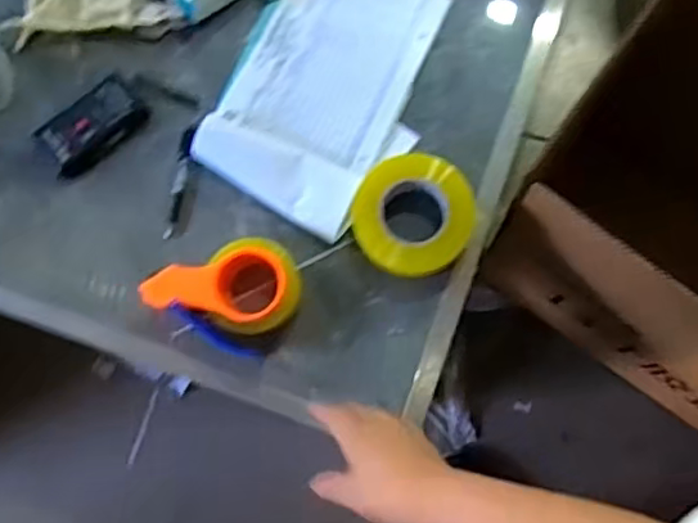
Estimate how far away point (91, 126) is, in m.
0.87
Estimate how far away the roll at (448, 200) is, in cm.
84.5
